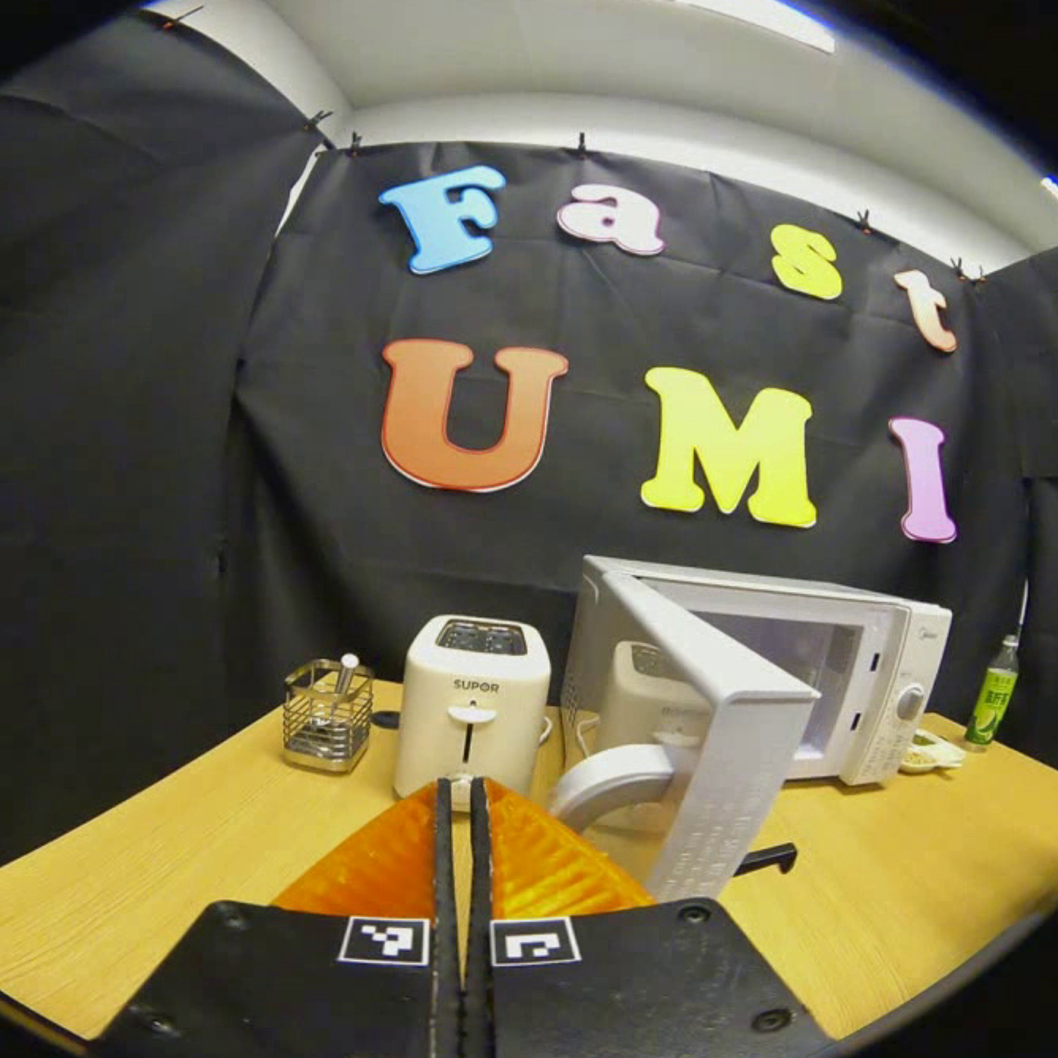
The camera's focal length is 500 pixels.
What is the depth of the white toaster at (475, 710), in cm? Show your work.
Actual size ≈ 11.7 cm
Opposite edges: (402, 703), (545, 717)
Size in pixels = √((545 - 402)² + (717 - 703)²) = 144 px
Distance = focal length · actual size / size in pixels = 500 · 11.7 / 144 = 40.6 cm
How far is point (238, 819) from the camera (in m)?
0.32
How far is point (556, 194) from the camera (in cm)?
81.1
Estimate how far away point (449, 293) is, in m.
0.83
